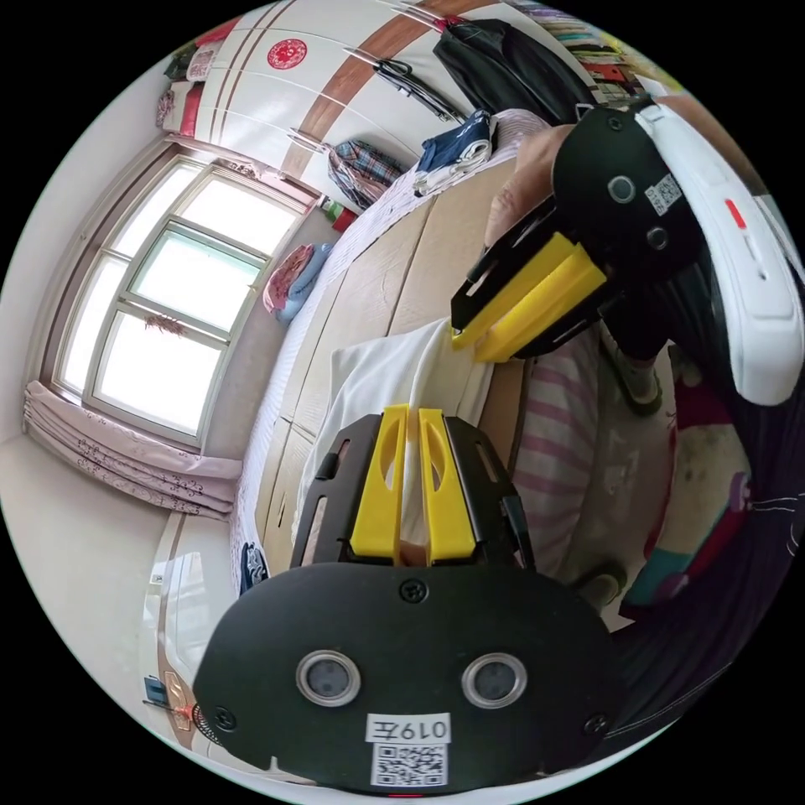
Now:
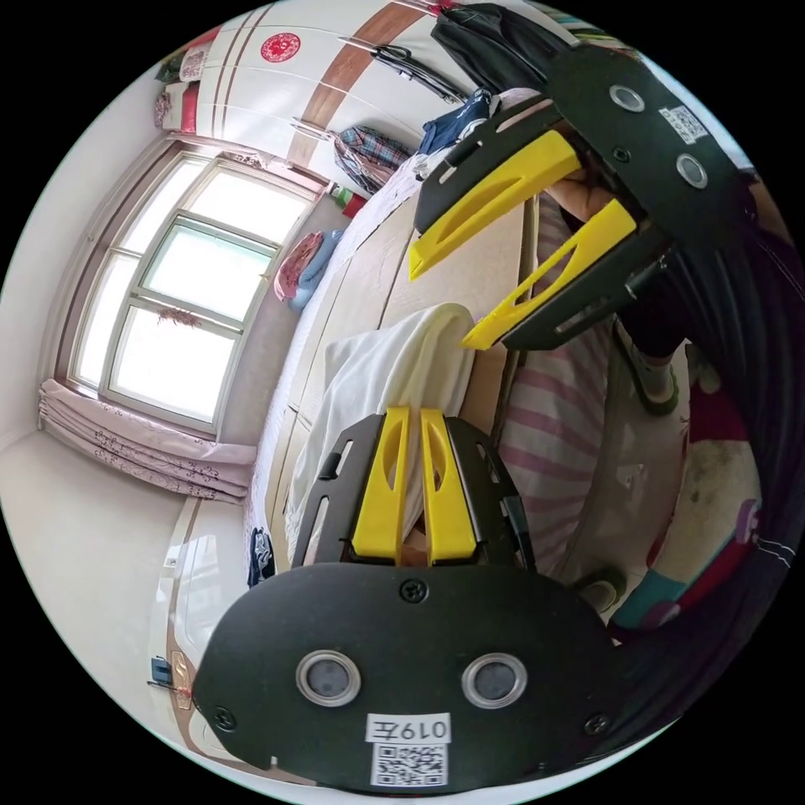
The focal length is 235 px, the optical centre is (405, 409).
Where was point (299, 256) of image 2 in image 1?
[290, 267]
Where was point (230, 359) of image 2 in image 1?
[215, 370]
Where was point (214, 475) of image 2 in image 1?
[198, 489]
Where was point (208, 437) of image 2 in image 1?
[192, 450]
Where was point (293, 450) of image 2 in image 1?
[289, 460]
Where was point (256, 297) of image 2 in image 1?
[244, 307]
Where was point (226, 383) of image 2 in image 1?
[212, 395]
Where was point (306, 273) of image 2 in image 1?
[296, 285]
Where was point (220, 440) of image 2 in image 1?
[205, 454]
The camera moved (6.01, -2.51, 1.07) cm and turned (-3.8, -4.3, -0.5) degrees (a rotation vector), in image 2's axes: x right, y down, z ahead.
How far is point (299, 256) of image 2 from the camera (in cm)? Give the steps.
Same point in image 1: (290, 267)
Lens distortion: too large to triangulate
Depth ≈ 196.1 cm
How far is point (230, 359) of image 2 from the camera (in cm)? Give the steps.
Same point in image 1: (215, 370)
Lens distortion: too large to triangulate
Depth ≈ 241.0 cm
